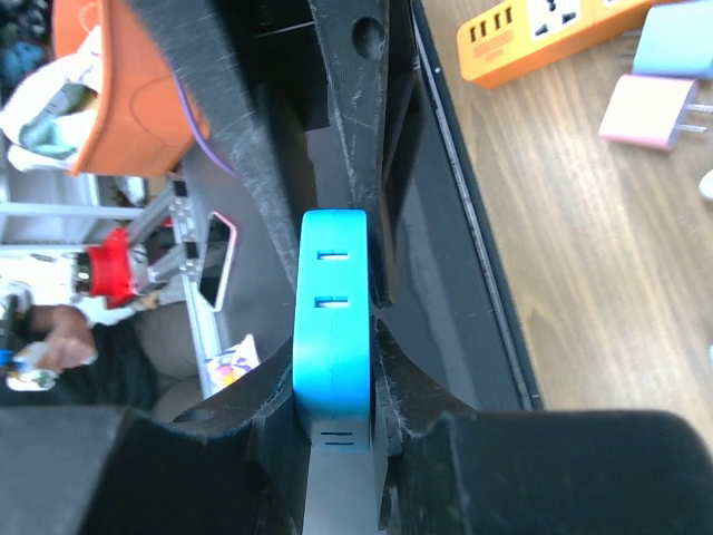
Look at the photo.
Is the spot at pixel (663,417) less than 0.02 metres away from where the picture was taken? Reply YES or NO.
NO

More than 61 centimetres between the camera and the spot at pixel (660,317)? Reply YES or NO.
NO

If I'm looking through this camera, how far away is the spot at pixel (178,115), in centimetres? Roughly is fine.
65 centimetres

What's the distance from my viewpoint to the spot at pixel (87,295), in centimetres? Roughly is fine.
92 centimetres

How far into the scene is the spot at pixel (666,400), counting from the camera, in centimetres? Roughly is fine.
30 centimetres

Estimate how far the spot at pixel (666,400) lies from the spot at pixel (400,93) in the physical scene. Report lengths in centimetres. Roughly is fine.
29 centimetres

